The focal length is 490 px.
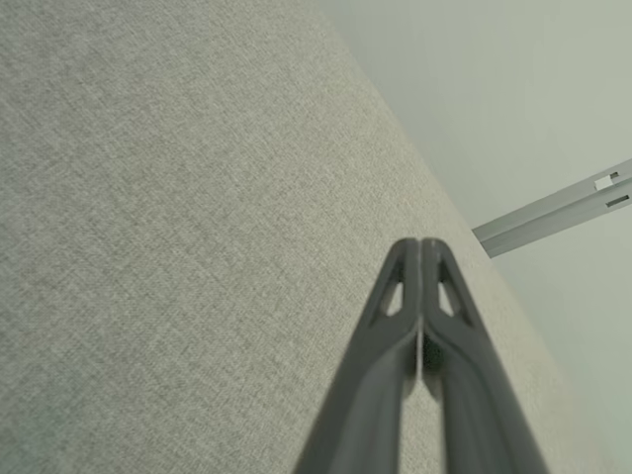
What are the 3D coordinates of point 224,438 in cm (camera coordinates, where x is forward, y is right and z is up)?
(18.1, -3.2, -7.2)

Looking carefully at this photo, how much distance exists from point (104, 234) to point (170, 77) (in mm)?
87

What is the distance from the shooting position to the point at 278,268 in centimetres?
22.9

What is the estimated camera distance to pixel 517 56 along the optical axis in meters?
0.633

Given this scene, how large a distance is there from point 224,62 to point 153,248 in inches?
4.73

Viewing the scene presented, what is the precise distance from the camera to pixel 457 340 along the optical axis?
0.241 ft

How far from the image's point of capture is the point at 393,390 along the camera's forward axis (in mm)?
70

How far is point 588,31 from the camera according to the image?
586 millimetres

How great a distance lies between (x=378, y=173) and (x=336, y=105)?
56 millimetres

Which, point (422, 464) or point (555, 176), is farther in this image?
point (555, 176)

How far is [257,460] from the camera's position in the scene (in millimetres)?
186

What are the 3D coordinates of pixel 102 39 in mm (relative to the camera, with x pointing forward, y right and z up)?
(210, -86, 81)

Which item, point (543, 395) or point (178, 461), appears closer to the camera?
point (178, 461)

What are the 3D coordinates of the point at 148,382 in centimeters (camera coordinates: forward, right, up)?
(17.0, -5.4, -4.8)

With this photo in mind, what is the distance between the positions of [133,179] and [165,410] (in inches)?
3.34

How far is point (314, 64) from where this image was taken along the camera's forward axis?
0.340 metres

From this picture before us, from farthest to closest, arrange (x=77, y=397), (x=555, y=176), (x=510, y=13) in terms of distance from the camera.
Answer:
(x=555, y=176) > (x=510, y=13) > (x=77, y=397)

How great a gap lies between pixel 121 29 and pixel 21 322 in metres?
0.132

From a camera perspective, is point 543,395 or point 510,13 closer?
point 543,395

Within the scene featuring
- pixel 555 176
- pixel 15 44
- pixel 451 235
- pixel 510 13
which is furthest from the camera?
pixel 555 176

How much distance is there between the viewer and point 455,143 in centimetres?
72.5

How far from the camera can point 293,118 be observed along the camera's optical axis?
0.943ft
